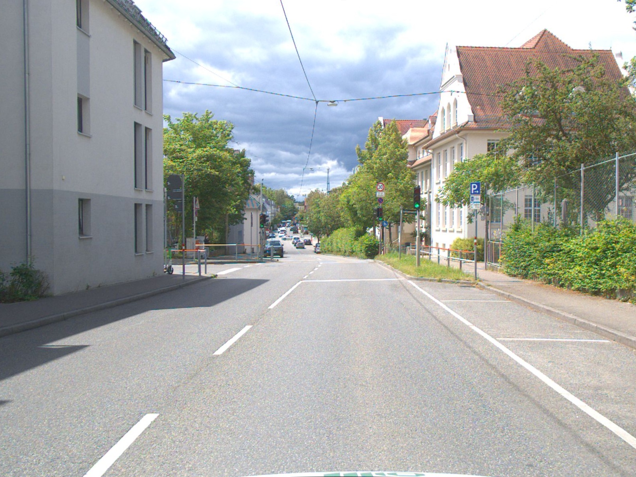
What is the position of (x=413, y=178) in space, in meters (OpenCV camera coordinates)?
(11.46, -6.86, 76.11)

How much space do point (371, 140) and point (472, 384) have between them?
227 ft

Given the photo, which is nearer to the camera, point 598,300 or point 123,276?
point 598,300

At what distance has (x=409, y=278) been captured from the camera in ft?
77.6

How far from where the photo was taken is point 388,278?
2536 centimetres

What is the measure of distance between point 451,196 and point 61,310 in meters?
26.3

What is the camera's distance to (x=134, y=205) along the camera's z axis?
23308 millimetres

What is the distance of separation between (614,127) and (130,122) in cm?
1580

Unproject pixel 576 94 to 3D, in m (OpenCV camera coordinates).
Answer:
(7.65, -4.06, 18.75)

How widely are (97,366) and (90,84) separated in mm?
13399

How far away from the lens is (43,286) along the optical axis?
16.8 metres

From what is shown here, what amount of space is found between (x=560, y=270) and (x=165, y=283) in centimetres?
1347

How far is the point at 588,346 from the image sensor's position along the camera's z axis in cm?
956

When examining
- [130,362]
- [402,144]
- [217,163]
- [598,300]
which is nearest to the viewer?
[130,362]

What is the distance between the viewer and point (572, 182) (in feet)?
59.3

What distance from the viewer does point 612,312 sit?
1236cm

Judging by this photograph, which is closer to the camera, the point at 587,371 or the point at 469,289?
the point at 587,371

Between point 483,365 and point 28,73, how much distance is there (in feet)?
46.8

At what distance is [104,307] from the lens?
1531 cm

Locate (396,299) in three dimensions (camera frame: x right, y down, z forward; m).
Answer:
(2.08, 1.55, 17.05)

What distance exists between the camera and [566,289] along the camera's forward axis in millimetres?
17896

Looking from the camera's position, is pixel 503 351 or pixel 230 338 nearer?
pixel 503 351

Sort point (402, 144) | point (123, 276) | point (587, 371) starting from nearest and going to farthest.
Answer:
1. point (587, 371)
2. point (123, 276)
3. point (402, 144)
